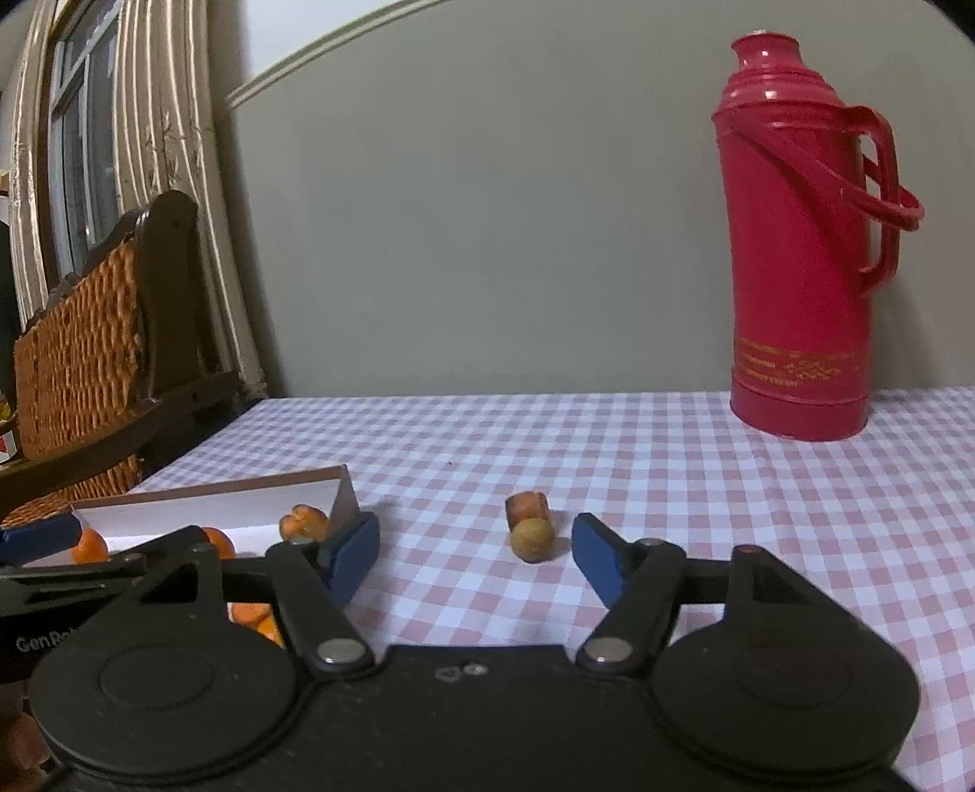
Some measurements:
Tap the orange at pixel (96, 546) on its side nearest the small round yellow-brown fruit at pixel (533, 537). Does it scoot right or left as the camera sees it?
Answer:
left
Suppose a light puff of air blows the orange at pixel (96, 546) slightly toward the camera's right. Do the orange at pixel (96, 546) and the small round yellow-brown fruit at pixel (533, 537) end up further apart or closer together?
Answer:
closer together
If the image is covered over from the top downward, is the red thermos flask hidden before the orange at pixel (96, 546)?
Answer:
yes
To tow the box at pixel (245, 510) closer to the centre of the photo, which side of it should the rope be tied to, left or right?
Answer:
right
